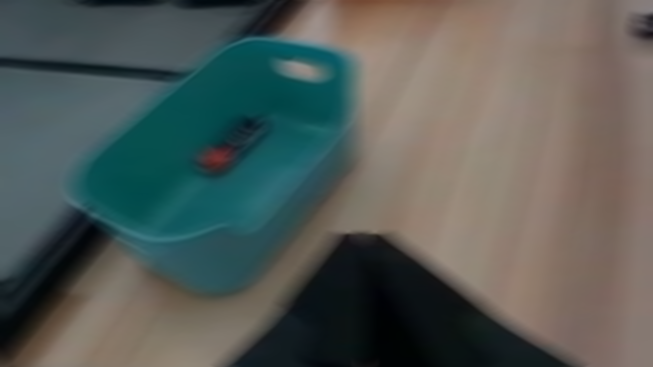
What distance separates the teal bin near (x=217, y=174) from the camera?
0.35 m

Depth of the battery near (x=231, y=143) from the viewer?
0.35 m

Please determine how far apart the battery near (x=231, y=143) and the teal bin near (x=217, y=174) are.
0.02 m

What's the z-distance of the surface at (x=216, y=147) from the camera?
0.35 m

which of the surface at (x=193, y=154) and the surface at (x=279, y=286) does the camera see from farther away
the surface at (x=193, y=154)

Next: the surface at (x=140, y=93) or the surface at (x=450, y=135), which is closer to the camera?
the surface at (x=450, y=135)

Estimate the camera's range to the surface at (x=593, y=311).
0.24 m

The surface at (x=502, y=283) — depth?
0.26 m

